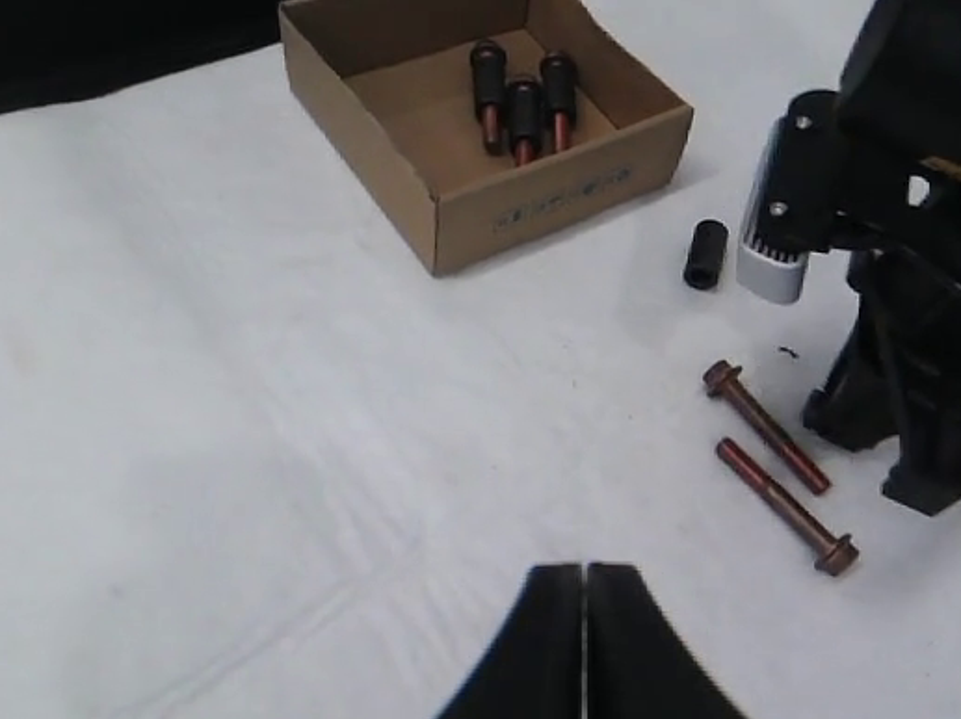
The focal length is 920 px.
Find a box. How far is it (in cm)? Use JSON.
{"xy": [538, 194], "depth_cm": 42.8}
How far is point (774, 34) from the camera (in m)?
0.583
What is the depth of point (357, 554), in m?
0.358
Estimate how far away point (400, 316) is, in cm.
42.1
